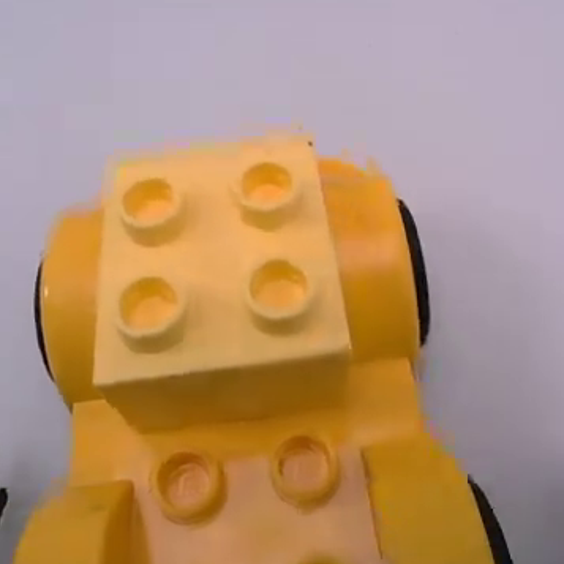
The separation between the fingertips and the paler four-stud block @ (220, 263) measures 3 cm.
